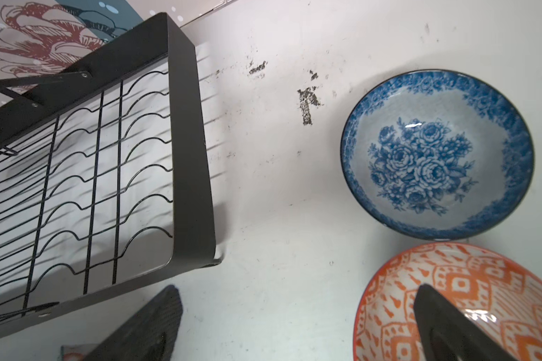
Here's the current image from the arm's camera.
Input: Determine the displacement, expressed in the gripper frame, that brings the fingertips to the blue-white floral bowl at pixel (437, 152). Give it in m. No need to be exact.
Output: right 0.12, up 0.00, forward 0.12
Input: Along the line the hand is pointing, how far ahead of the fingertips does the orange-white patterned bowl at pixel (500, 295) lie? Give it in m. No need to be exact. Digits only.
Output: 0.03
Input: What left-right shift would put the TCP in line with the orange-white patterned bowl at pixel (500, 295)? Give it in m. No need to be exact.
Output: right 0.13
